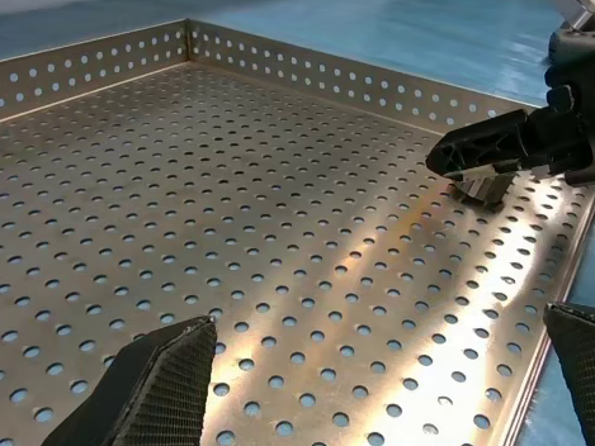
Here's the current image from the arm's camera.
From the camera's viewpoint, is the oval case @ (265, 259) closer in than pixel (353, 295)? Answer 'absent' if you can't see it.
absent
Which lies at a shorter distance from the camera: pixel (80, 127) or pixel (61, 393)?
Pixel (61, 393).
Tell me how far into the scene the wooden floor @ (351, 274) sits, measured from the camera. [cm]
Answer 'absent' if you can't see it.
absent
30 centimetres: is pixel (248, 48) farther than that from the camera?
Yes.
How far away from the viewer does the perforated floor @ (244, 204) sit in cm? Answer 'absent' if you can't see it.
~30.5 centimetres.
